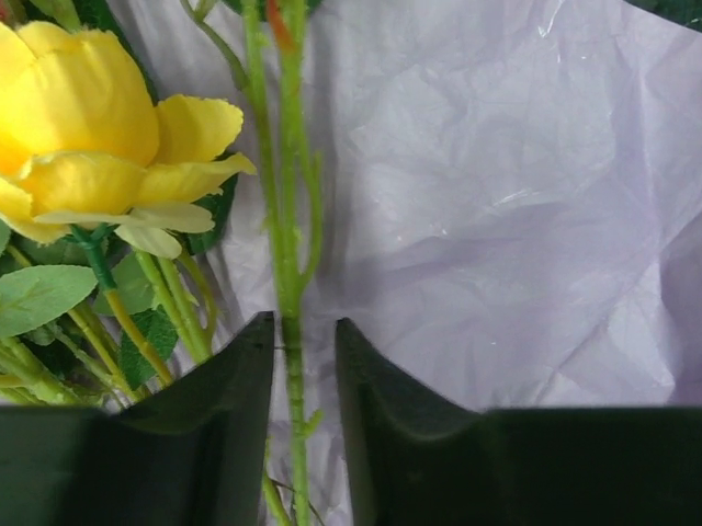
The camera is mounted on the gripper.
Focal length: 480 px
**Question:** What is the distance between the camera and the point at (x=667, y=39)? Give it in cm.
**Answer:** 13.2 cm, roughly.

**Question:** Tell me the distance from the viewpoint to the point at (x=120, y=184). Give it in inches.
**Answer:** It's about 3.0 in away.

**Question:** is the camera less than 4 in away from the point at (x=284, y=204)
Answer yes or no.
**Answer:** no

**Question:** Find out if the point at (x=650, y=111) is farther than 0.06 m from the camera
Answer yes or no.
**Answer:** yes

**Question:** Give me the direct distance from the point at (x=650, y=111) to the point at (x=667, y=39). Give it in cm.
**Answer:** That's roughly 1.8 cm.

